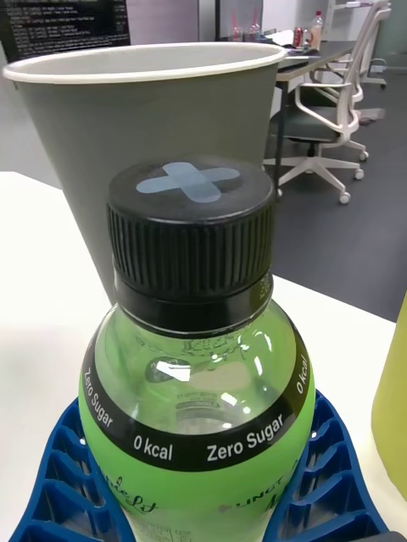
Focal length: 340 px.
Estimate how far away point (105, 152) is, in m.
0.214
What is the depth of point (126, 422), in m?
0.080
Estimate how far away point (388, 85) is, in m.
4.382
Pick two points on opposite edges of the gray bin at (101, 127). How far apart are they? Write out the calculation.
Actual size ≈ 17.1 cm
Opposite edges: (60, 182), (274, 80)
Size in the image = √((274 − 60)² + (182 − 80)²) = 237 px
